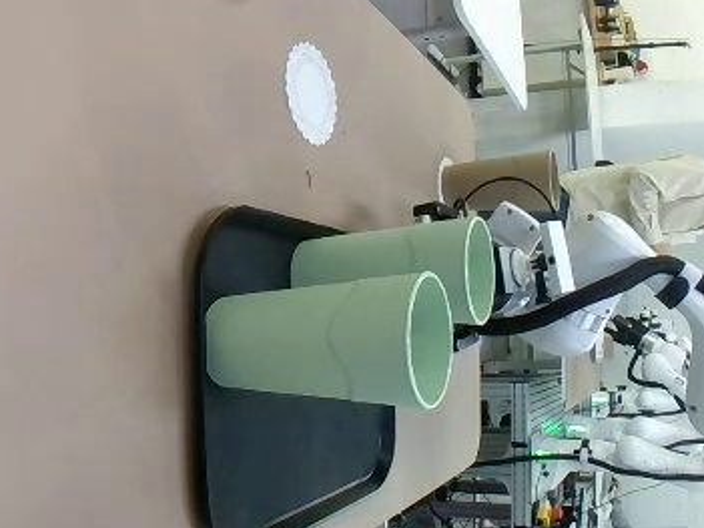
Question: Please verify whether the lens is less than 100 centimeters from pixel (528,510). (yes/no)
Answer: No

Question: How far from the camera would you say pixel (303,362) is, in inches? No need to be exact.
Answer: Close to 18 inches.

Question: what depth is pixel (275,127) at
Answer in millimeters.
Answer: The camera is 601 millimeters from pixel (275,127).

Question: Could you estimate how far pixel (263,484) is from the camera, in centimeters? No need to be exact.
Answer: Roughly 56 centimeters from the viewpoint.

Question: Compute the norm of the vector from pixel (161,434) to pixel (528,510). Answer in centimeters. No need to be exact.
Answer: It's about 174 centimeters.

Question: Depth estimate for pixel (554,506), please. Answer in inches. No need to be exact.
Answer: 85 inches from the camera.

